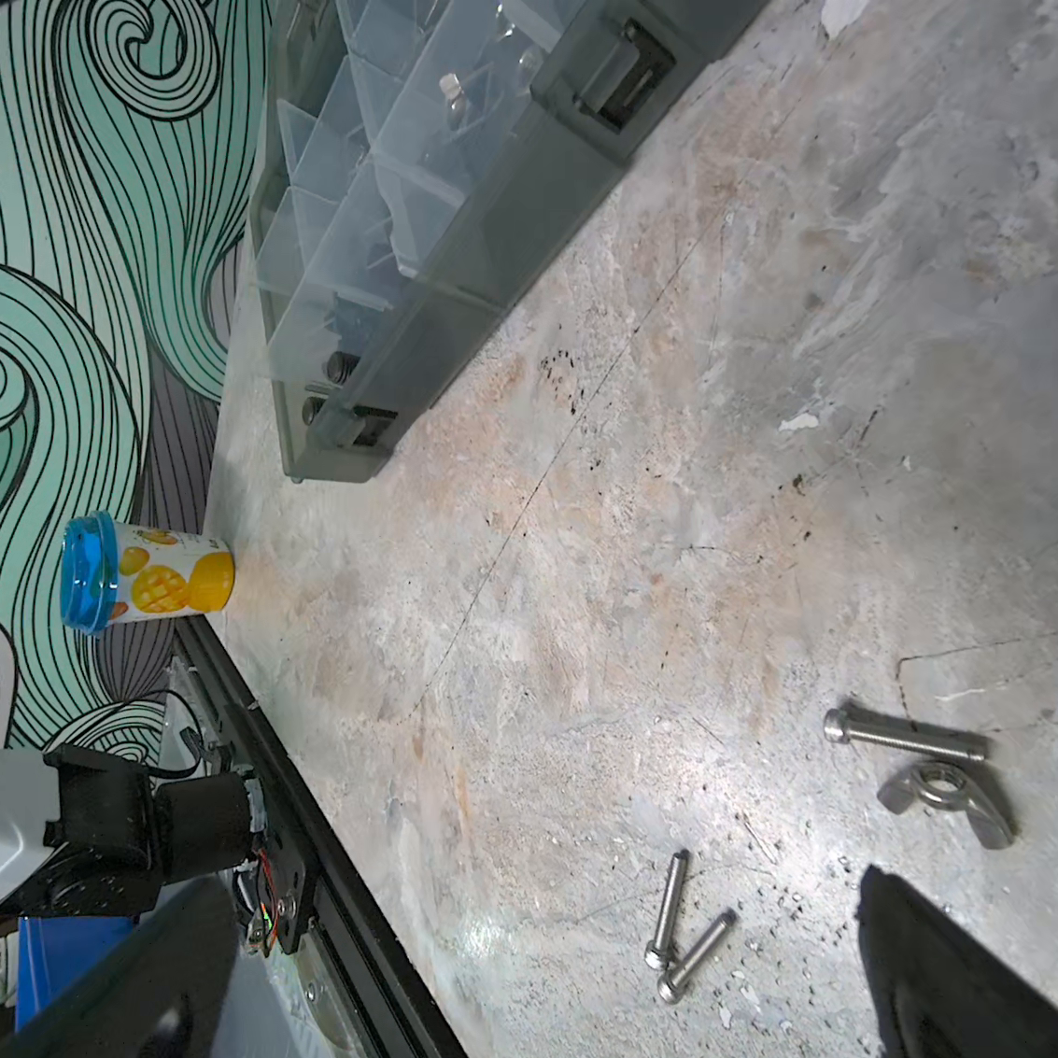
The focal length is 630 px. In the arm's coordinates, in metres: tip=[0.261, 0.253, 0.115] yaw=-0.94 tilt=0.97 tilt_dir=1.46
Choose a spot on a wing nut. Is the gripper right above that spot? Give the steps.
Wing nut: at (945, 791)
Spot straight below the gripper: (836, 795)
Gap right in the image ≈ 0.027 m
Gap up in the image ≈ 0.005 m
Image right, in the arm's axes = (cos(yaw), sin(yaw)) = (cos(-0.94), sin(-0.94)) = (0.590, -0.808)
Image up, in the arm's axes = (-sin(yaw), cos(yaw)) = (0.808, 0.590)
Move = gap right · image right + gap up · image up = 0.027 · (0.590, -0.808) + 0.005 · (0.808, 0.590) = (0.020, -0.019) m
Target = tip + move = (0.261, 0.253) + (0.020, -0.019) = (0.281, 0.234) m
Length of the move = √(0.020² + (-0.019)²) = 0.028 m
Lined up (within 0.02 m)? 0.028 ≥ 0.02, so no
